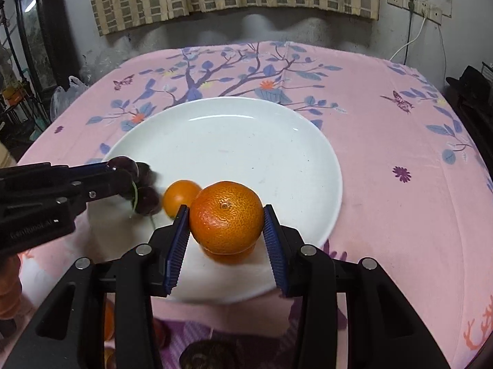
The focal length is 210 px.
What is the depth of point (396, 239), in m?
0.14
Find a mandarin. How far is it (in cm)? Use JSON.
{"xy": [226, 213], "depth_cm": 10.4}
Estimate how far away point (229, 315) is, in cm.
12.7
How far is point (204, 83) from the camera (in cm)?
37.5
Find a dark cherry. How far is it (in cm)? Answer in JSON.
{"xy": [148, 204], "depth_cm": 18.5}
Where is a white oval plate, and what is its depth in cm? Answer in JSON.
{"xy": [260, 145], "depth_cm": 24.6}
